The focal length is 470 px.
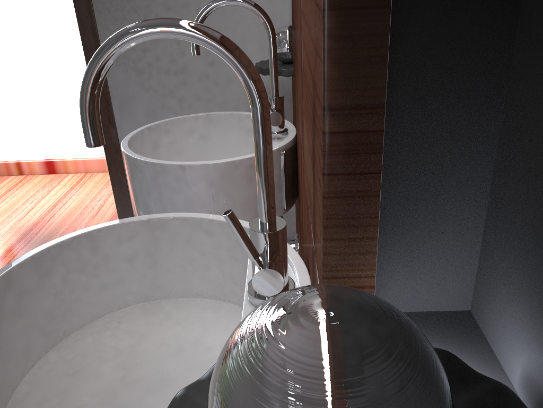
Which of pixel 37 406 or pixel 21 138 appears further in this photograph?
pixel 21 138

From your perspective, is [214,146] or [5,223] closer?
[214,146]

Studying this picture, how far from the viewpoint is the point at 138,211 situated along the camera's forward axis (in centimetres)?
108

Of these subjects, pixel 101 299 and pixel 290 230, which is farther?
pixel 290 230

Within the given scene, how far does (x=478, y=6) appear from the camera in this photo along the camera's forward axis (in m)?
0.28

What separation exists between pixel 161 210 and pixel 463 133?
31.3 inches

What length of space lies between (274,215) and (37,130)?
3.25m

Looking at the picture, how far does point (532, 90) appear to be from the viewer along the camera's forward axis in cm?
27

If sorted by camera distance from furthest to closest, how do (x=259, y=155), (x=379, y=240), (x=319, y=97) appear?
(x=259, y=155) → (x=379, y=240) → (x=319, y=97)

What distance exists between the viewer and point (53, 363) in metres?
0.67

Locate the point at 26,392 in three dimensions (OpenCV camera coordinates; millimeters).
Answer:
(-327, 251, 627)

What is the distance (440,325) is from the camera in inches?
14.0

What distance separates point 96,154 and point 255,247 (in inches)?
124

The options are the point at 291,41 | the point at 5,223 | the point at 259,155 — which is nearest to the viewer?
the point at 259,155

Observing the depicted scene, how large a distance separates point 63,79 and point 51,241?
280 cm

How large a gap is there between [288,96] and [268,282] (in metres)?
1.16

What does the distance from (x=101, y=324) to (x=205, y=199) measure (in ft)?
1.10

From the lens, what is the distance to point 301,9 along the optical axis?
0.57m

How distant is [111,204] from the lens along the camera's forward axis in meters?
2.87

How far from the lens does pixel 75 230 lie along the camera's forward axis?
2.58 metres

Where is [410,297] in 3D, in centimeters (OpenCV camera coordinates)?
(11, 7, 37)

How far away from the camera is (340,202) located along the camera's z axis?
0.33 metres

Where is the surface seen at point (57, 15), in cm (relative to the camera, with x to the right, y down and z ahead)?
(-134, -118, 295)
